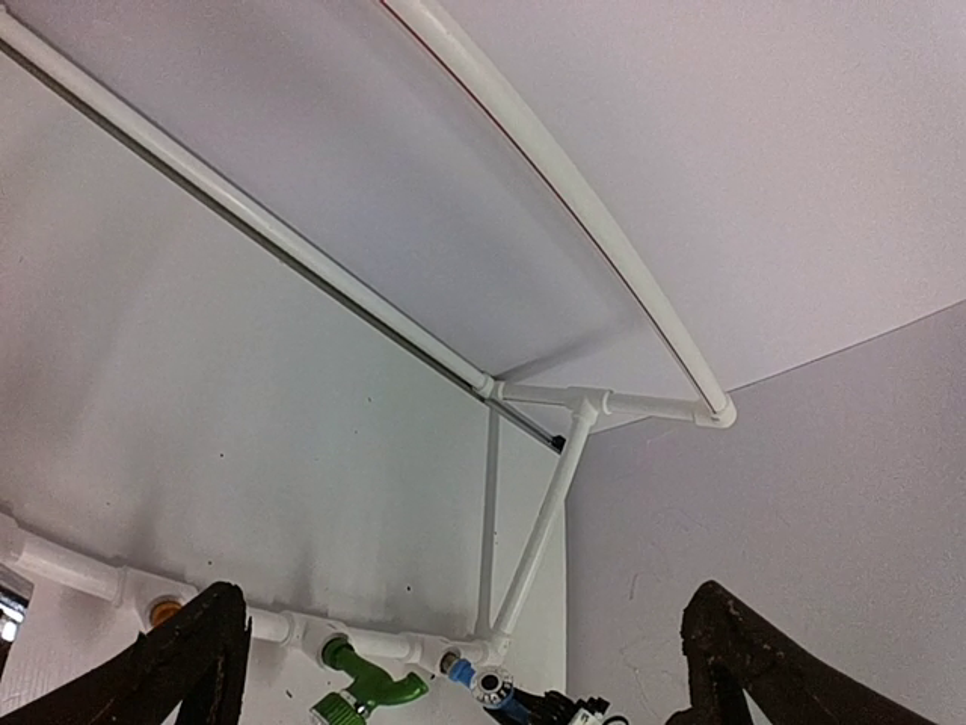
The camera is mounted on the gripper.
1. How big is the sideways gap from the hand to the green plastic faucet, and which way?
7.2 centimetres left.
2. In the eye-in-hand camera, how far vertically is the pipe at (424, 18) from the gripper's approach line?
That's 14.4 centimetres up, gripper frame.
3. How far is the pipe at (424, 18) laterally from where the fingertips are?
2.4 centimetres left, roughly.
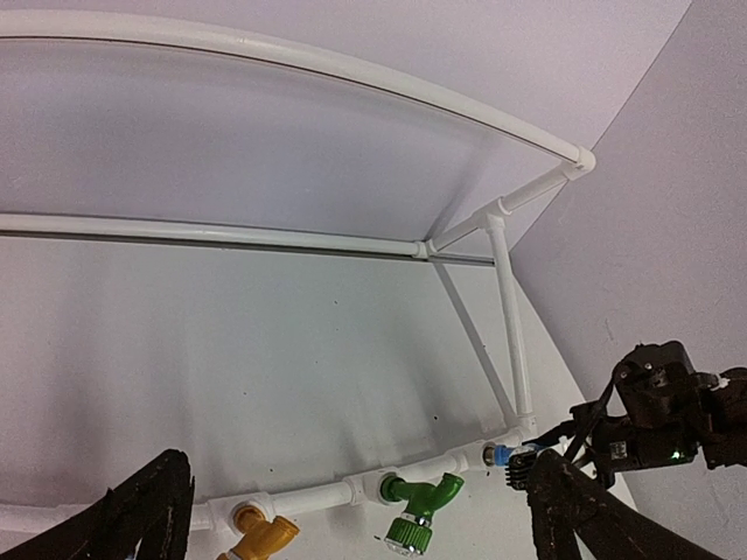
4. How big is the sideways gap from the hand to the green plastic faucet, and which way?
3.8 centimetres right.
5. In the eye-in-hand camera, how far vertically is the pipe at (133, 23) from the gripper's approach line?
That's 15.5 centimetres up, gripper frame.
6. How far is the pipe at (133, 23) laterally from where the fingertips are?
16.2 centimetres left, roughly.
